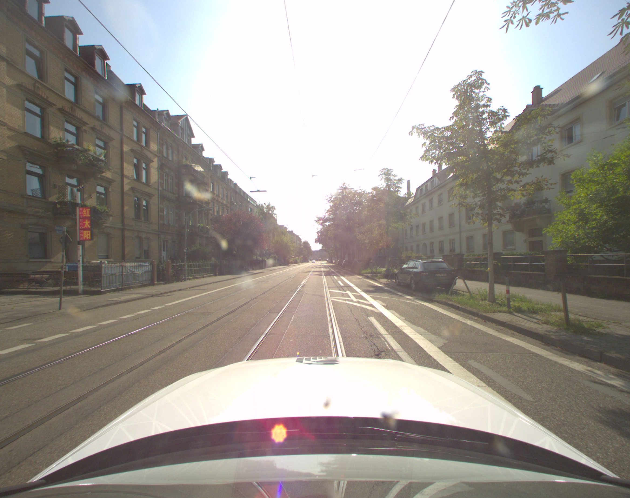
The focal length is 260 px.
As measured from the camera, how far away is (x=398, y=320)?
6.38m

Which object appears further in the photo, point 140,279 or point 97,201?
point 97,201

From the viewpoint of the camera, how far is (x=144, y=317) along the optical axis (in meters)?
7.40

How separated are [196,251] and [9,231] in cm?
1528

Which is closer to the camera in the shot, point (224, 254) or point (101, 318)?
point (101, 318)

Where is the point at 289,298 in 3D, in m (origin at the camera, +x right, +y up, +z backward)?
(-1.03, -1.99, -10.48)

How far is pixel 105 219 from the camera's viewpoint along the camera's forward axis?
20507 mm

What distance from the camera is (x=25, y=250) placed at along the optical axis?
584 inches

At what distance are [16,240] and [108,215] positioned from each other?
21.8ft

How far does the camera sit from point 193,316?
23.8ft

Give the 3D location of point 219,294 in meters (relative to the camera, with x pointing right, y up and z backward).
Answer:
(-4.52, -2.15, -12.36)

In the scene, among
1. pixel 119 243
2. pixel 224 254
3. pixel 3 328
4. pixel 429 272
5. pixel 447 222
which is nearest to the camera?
pixel 3 328

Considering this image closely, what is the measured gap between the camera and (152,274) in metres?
16.7

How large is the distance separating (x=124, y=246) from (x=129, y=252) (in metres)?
0.71

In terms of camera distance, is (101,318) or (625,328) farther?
(101,318)

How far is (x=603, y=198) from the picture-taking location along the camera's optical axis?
10107mm

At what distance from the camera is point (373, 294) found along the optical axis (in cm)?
1174

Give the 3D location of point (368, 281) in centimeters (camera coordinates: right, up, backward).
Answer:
(377, -232, -1855)

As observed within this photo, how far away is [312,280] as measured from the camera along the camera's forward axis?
20.1 m

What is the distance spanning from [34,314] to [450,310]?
42.6 ft

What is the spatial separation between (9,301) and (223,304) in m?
9.59

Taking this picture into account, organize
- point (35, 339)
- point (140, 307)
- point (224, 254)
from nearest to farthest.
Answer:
point (35, 339)
point (140, 307)
point (224, 254)

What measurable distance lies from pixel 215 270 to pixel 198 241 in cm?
695
